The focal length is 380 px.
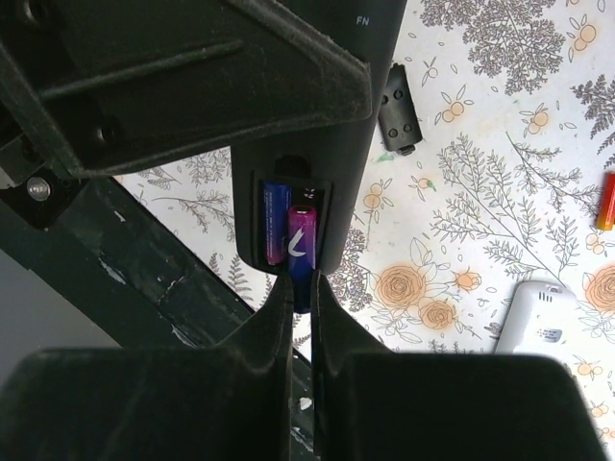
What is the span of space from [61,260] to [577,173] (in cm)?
43.2

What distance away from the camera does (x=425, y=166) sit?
28.8 centimetres

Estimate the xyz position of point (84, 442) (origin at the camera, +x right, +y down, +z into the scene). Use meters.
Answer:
(-0.018, 0.016, 0.029)

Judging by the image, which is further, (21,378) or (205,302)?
(205,302)

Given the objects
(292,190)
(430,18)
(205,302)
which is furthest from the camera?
(205,302)

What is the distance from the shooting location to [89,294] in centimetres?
34.2

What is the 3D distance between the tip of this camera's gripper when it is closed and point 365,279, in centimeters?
17.6

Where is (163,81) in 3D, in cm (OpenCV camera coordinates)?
(-3.7, -3.9, 9.6)

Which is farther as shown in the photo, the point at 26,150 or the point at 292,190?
the point at 292,190

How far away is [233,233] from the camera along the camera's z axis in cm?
31.4

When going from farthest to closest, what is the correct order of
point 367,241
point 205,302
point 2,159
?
point 205,302 > point 367,241 > point 2,159

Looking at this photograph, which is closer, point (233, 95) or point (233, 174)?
point (233, 95)

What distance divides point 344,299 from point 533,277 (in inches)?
6.12

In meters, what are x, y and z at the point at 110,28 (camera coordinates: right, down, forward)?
(-0.046, -0.049, 0.088)

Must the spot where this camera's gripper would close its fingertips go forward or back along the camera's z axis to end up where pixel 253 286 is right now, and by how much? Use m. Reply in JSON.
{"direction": "forward", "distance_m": 0.177}

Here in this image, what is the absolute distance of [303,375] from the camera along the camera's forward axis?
13.68 inches

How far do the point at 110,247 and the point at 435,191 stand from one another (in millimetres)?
278

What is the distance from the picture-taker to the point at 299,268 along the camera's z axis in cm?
13.9

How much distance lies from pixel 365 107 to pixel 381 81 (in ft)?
0.03

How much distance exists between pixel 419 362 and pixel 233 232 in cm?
29.0

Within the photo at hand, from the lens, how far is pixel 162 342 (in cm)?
34.9

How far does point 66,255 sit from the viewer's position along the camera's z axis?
333mm

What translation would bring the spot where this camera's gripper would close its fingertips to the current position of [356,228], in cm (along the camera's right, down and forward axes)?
(4.1, -2.4, 15.6)

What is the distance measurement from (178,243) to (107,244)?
64 mm

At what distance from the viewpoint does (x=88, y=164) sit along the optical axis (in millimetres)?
99

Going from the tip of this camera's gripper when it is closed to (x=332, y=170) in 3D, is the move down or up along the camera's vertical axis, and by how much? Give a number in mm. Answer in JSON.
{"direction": "up", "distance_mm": 39}

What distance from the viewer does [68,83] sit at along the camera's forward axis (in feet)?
0.29
